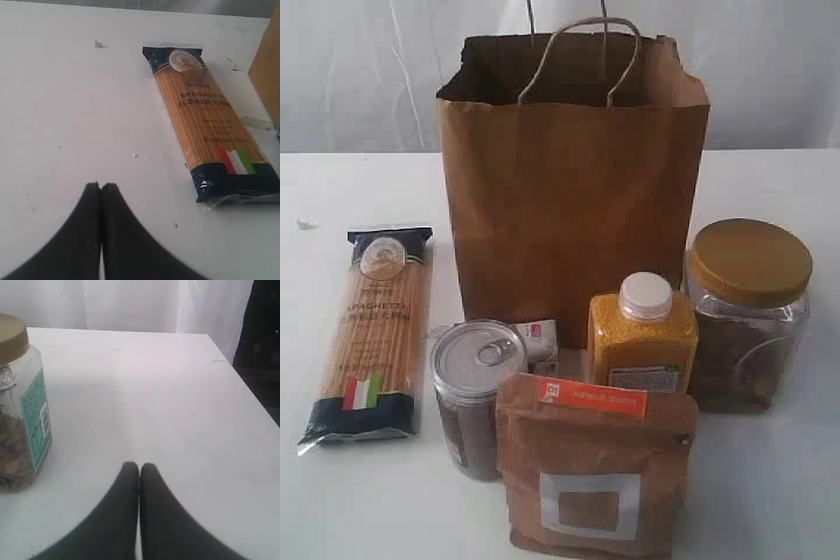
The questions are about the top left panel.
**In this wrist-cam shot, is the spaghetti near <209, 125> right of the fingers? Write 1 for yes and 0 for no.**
1

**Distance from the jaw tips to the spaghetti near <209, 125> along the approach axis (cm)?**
23.3 centimeters

